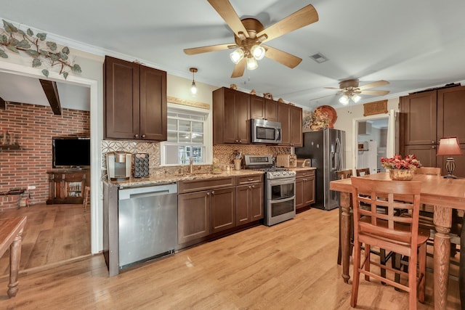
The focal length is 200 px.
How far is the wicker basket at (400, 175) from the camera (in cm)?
199.1
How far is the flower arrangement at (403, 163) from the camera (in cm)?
197.6
